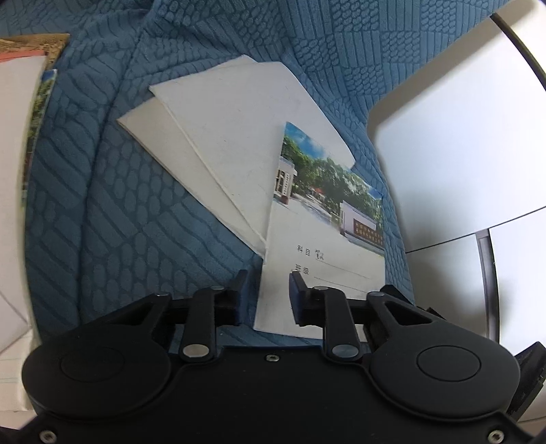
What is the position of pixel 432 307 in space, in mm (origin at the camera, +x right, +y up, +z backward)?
(275, -156, -357)

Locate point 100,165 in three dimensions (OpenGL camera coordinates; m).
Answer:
(-0.114, 0.034, -0.138)

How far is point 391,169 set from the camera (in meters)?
0.441

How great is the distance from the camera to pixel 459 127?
32.3 cm

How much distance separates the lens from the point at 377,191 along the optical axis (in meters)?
0.325

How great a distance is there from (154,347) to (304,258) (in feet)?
0.528

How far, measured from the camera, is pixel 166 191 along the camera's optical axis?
0.160 m

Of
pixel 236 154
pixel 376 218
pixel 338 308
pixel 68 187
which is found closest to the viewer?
pixel 338 308

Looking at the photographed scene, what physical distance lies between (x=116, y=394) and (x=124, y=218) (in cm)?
12.2

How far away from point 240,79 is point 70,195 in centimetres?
19.6

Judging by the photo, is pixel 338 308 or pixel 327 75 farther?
pixel 327 75

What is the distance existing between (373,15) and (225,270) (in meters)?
0.319

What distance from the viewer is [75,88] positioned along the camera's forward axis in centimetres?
13.1

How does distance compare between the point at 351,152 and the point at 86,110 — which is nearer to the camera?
the point at 86,110

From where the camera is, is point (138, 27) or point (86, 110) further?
point (138, 27)

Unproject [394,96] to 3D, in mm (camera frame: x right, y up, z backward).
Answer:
(240, 235, -419)

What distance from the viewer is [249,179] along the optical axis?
0.201 m

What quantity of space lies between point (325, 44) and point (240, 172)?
8.46 inches

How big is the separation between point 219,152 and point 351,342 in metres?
0.168

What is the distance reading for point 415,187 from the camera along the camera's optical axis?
402mm

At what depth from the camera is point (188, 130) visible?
7.20 inches

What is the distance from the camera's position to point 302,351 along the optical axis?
61mm

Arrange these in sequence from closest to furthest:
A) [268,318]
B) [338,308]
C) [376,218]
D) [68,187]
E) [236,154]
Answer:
[338,308], [68,187], [268,318], [236,154], [376,218]
